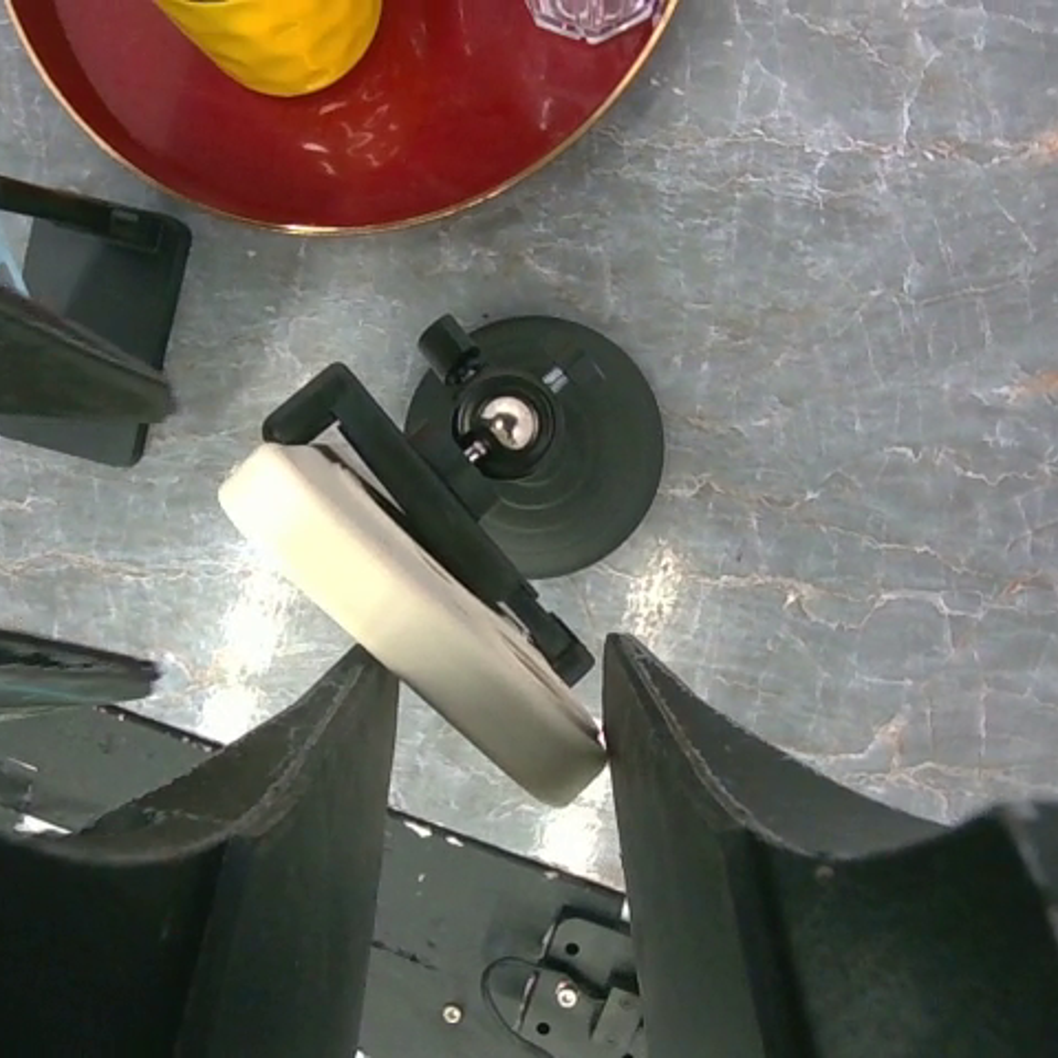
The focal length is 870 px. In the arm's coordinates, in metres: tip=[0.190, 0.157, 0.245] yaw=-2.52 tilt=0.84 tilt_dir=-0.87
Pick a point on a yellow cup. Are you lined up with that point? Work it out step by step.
Yellow cup: pixel (283, 45)
Where the gripper would land if it went straight down: (500, 651)
Gap right in the picture ≈ -0.098 m
Gap up in the picture ≈ 0.201 m
Picture right, in the arm's axes = (cos(yaw), sin(yaw)) = (cos(-2.52), sin(-2.52)) = (-0.813, -0.582)
Picture up, in the arm's axes = (-sin(yaw), cos(yaw)) = (0.582, -0.813)
Move = gap right × picture right + gap up × picture up = -0.098 × (-0.813, -0.582) + 0.201 × (0.582, -0.813) = (0.197, -0.106) m
New position = tip + move = (0.190, 0.157) + (0.197, -0.106) = (0.387, 0.051) m
Distance to move = √(0.197² + (-0.106)²) = 0.224 m
Lined up (within 0.02 m)? 0.224 ≥ 0.02, so no
